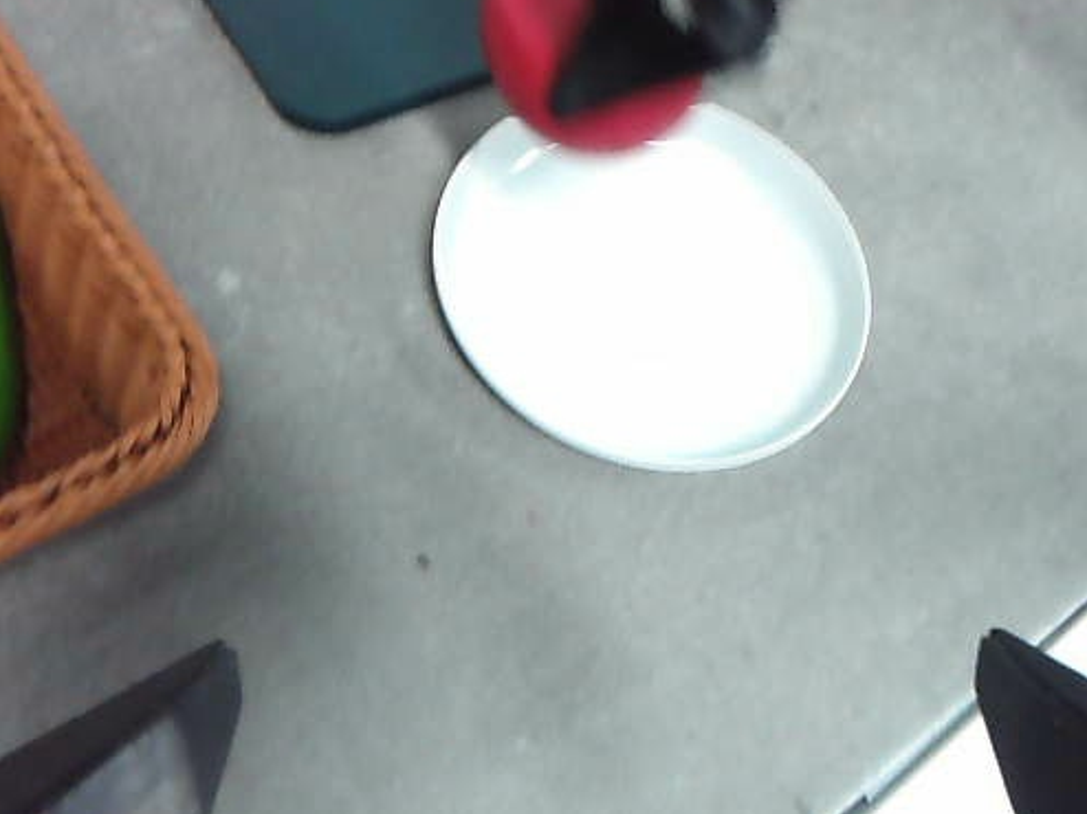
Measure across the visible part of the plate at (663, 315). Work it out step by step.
True span ≈ 18.6 cm
Edge pixels: (441, 308), (869, 276)
Span in the image = √((869 − 441)² + (308 − 276)²) = 429 px
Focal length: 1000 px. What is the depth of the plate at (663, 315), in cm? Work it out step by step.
Distance = focal length × true span ÷ span in the image = 1000 × 18.6 ÷ 429 = 43.4 cm
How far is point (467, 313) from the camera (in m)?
0.400
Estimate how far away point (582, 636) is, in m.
0.360
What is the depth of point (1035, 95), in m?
0.542
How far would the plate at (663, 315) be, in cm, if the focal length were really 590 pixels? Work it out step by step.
Distance = focal length × true span ÷ span in the image = 590 × 18.6 ÷ 429 = 25.6 cm
